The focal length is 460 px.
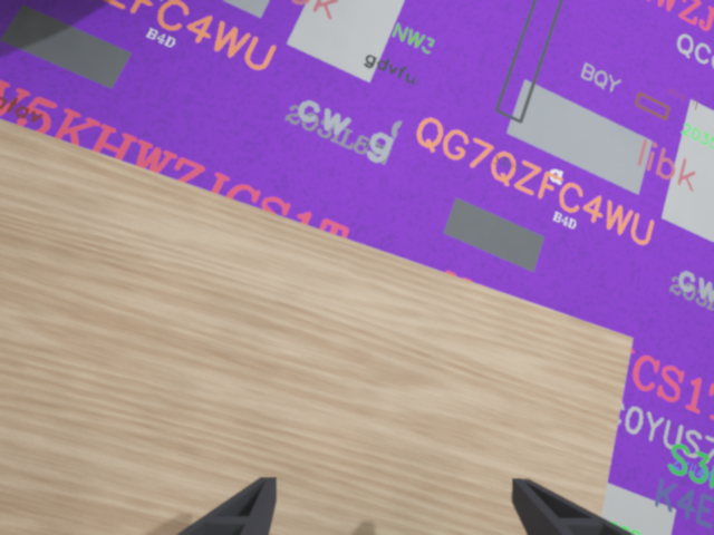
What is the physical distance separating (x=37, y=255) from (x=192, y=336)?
5.3 cm

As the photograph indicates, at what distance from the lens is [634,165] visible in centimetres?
18.6

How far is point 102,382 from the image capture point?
0.139 metres

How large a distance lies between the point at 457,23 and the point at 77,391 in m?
0.188

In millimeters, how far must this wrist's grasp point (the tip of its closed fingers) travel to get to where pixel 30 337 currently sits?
116

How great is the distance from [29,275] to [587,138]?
0.205 metres

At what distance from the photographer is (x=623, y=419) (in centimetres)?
16.8

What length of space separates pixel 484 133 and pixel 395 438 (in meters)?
0.117

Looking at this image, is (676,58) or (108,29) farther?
(676,58)

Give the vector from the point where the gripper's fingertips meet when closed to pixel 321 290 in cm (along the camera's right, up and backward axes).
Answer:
(-2.0, 4.1, -5.4)

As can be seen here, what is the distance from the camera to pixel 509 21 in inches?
7.31

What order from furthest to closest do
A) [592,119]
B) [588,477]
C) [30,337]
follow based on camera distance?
[592,119]
[588,477]
[30,337]

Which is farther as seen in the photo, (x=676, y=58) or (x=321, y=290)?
(x=676, y=58)

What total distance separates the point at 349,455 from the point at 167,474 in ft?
0.183

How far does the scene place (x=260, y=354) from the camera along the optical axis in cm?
14.8

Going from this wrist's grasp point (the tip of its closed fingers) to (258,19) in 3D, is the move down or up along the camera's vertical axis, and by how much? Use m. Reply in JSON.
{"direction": "up", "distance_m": 0.140}

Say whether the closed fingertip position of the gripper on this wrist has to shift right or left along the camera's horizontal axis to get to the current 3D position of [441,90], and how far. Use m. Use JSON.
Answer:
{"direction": "right", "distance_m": 0.024}

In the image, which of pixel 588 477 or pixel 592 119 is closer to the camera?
pixel 588 477

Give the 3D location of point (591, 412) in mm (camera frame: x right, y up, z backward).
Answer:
(85, -53, -165)

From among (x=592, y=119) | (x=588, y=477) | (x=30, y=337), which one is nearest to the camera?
(x=30, y=337)

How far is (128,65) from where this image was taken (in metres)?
0.156

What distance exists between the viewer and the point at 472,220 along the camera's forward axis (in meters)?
0.169

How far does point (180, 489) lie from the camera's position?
13.8 cm

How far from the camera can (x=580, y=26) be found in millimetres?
192

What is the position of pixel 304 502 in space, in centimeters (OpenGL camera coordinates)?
(-1.7, -7.4, -14.4)

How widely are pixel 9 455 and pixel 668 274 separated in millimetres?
234

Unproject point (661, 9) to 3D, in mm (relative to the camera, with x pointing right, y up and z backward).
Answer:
(133, 113, -201)
